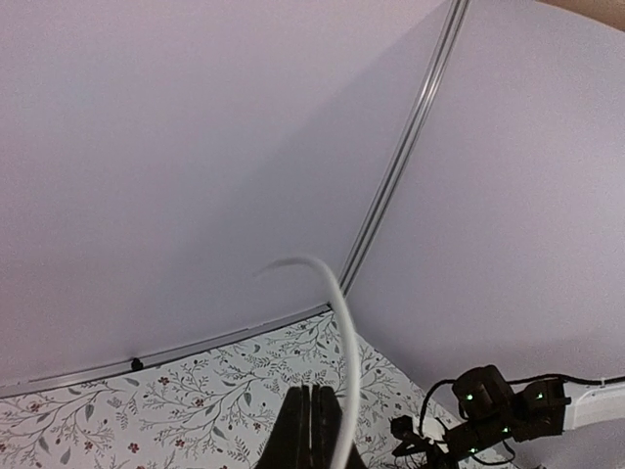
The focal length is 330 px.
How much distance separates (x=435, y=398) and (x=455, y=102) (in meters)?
0.697

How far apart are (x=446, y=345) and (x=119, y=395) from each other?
2.307ft

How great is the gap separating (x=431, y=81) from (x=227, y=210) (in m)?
0.551

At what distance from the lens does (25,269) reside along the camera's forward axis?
32.3 cm

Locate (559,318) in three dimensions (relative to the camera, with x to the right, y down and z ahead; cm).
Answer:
(51.5, 17.6, 54.9)

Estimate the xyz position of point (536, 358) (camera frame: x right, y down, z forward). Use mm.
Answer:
(490, 273, 583)

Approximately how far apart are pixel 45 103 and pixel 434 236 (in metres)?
0.765

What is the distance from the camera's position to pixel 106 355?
1.596 ft

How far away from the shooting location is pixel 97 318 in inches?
17.38

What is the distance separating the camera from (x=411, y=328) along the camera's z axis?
798 mm

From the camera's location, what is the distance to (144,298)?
1.606ft

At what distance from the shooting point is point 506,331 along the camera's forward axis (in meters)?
0.633

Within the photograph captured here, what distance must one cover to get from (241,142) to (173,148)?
0.106m

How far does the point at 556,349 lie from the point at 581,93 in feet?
1.748

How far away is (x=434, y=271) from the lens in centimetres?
74.9

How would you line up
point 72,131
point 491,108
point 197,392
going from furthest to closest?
point 491,108, point 197,392, point 72,131

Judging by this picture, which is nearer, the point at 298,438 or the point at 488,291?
the point at 298,438

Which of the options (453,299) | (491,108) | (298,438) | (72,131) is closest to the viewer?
(298,438)

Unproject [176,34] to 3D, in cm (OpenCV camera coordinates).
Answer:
(-15.9, -23.4, 32.1)

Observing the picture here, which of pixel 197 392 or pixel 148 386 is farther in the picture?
pixel 197 392

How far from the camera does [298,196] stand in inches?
24.45

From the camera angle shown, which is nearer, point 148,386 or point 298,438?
point 298,438

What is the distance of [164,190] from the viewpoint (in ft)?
1.396
